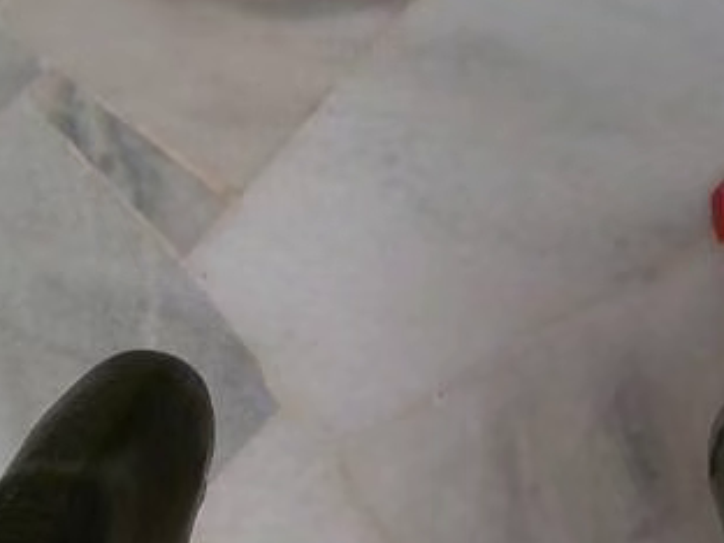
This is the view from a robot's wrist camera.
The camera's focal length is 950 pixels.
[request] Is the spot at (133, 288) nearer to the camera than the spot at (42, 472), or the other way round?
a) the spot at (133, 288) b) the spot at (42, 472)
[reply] b) the spot at (42, 472)
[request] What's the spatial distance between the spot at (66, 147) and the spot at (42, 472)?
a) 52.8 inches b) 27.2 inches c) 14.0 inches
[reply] b) 27.2 inches
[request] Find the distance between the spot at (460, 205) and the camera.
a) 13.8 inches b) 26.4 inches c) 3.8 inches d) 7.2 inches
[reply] b) 26.4 inches
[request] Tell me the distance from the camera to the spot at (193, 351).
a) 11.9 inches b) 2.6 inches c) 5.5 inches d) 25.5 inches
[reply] d) 25.5 inches
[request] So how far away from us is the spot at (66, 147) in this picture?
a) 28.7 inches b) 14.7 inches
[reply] a) 28.7 inches
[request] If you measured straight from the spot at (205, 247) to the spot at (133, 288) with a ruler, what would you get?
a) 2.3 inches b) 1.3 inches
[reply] a) 2.3 inches
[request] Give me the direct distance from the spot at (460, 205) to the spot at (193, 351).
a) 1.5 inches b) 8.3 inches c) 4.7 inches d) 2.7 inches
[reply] b) 8.3 inches
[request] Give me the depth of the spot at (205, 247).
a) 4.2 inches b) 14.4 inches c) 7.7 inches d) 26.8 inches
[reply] d) 26.8 inches
